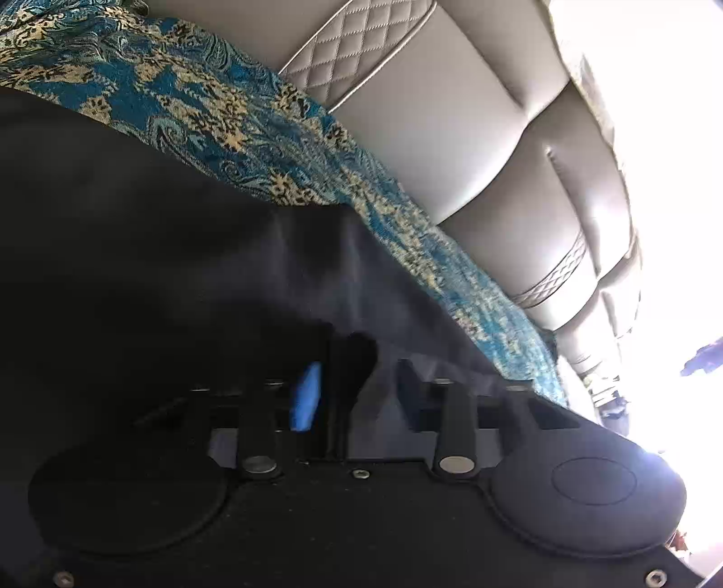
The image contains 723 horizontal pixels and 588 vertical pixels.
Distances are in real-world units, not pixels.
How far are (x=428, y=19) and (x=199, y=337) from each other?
16.12 inches

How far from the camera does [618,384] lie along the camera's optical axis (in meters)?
1.512

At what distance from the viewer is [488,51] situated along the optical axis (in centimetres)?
36.9

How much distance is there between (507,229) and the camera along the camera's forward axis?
561mm

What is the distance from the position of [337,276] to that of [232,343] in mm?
76

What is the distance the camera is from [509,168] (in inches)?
19.82

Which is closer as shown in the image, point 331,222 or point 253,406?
point 253,406

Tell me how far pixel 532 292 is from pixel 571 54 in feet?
1.668

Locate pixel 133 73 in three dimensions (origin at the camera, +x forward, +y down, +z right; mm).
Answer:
(161, -149, -160)

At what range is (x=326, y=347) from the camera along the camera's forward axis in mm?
158

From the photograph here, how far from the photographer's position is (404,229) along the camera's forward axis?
346mm

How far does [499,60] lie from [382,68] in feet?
0.653

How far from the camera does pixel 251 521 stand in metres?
0.044

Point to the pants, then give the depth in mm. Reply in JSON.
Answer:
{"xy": [158, 272], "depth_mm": 116}

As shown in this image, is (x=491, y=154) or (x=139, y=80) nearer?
(x=139, y=80)

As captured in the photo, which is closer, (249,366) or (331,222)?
(249,366)

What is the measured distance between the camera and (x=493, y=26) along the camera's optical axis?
33.6 centimetres

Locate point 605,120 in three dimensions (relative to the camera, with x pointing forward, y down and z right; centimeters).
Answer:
(47.4, -32.6, 48.2)
